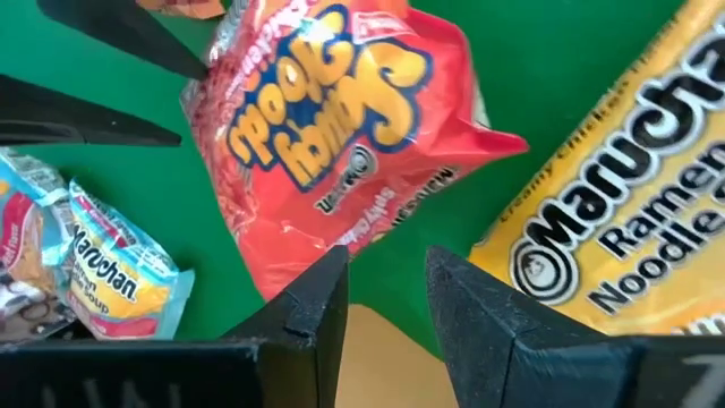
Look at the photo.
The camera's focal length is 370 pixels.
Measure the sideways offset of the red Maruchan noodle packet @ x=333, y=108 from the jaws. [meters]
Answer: 0.02 to the left
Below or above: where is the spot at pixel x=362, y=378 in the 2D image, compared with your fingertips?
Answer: below
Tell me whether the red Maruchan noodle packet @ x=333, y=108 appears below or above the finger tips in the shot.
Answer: above
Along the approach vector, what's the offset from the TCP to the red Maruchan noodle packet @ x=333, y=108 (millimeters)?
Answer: 30
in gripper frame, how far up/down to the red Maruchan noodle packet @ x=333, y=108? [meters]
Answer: 0.04 up
